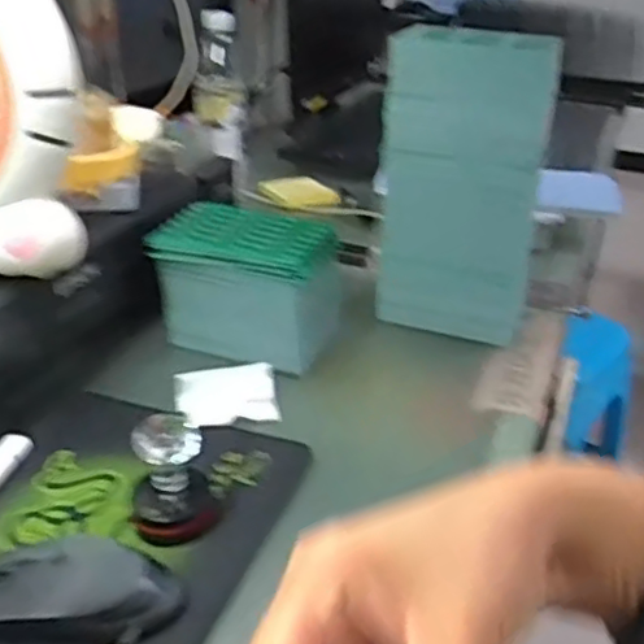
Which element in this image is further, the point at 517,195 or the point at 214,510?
the point at 517,195

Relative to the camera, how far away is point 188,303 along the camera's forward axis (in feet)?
2.241

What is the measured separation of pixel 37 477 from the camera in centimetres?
56.6

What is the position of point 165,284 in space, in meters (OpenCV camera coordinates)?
(-0.135, -0.032, 0.687)

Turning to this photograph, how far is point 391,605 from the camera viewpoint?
8.95 inches

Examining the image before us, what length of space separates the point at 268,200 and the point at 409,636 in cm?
86.8

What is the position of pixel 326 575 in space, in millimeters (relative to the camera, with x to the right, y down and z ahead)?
(2, 74, 230)

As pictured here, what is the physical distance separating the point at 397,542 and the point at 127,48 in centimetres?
159.7

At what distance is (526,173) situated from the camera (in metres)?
0.674

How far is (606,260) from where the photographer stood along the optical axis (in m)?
2.125

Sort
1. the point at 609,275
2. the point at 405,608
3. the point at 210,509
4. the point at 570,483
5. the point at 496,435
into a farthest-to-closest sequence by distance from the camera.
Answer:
the point at 609,275
the point at 496,435
the point at 210,509
the point at 570,483
the point at 405,608

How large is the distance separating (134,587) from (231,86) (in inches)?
28.72

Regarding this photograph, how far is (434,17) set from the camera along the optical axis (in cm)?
177.5

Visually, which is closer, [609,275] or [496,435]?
[496,435]

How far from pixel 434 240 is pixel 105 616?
41.1cm

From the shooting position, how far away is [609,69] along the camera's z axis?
1.524 meters

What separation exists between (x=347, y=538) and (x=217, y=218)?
1.598ft

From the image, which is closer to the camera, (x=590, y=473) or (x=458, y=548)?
(x=458, y=548)

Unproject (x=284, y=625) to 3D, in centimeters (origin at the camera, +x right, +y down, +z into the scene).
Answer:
(-1.0, 8.5, 22.3)

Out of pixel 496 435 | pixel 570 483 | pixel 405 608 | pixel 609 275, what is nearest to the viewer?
pixel 405 608

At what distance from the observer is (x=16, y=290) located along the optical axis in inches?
22.24

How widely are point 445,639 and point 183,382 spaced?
0.440 meters

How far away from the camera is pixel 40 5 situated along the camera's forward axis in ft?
1.616
